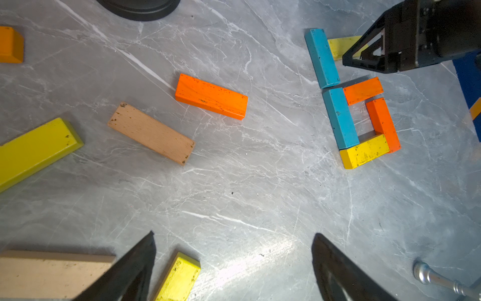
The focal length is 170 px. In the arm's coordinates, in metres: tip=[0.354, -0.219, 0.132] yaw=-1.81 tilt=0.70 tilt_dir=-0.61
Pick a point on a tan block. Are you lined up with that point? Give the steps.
Tan block: pixel (151, 133)
Where the gripper would land, going straight down: (208, 210)
Gap right in the image ≈ -0.066 m
Gap up in the image ≈ 0.081 m
Image right, in the arm's axes = (cos(yaw), sin(yaw)) = (cos(-1.81), sin(-1.81)) = (-0.237, -0.972)
Image up, in the arm's axes = (-sin(yaw), cos(yaw)) = (0.972, -0.237)
Move = gap right · image right + gap up · image up = -0.066 · (-0.237, -0.972) + 0.081 · (0.972, -0.237) = (0.094, 0.045) m
Goal = tip + move = (0.354, -0.219) + (0.094, 0.045) = (0.448, -0.174) m
Distance to move = √(0.094² + 0.045²) = 0.104 m
Lined up (within 0.02 m)? 0.104 ≥ 0.02, so no
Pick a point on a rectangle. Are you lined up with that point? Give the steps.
Rectangle: pixel (341, 117)
Where the gripper would land, going straight down: (208, 210)
Gap right in the image ≈ 0.202 m
Gap up in the image ≈ 0.122 m
Image right, in the arm's axes = (cos(yaw), sin(yaw)) = (cos(-1.81), sin(-1.81)) = (-0.237, -0.972)
Image up, in the arm's axes = (-sin(yaw), cos(yaw)) = (0.972, -0.237)
Move = gap right · image right + gap up · image up = 0.202 · (-0.237, -0.972) + 0.122 · (0.972, -0.237) = (0.071, -0.225) m
Goal = tip + move = (0.354, -0.219) + (0.071, -0.225) = (0.425, -0.444) m
Distance to move = √(0.071² + (-0.225)²) = 0.236 m
Lined up (within 0.02 m)? 0.236 ≥ 0.02, so no
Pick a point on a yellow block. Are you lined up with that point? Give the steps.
Yellow block: pixel (36, 148)
Where the gripper would land, going straight down: (208, 210)
Gap right in the image ≈ -0.163 m
Gap up in the image ≈ 0.060 m
Image right, in the arm's axes = (cos(yaw), sin(yaw)) = (cos(-1.81), sin(-1.81)) = (-0.237, -0.972)
Image up, in the arm's axes = (-sin(yaw), cos(yaw)) = (0.972, -0.237)
Move = gap right · image right + gap up · image up = -0.163 · (-0.237, -0.972) + 0.060 · (0.972, -0.237) = (0.097, 0.144) m
Goal = tip + move = (0.354, -0.219) + (0.097, 0.144) = (0.451, -0.075) m
Distance to move = √(0.097² + 0.144²) = 0.174 m
Lined up (within 0.02 m)? 0.174 ≥ 0.02, so no
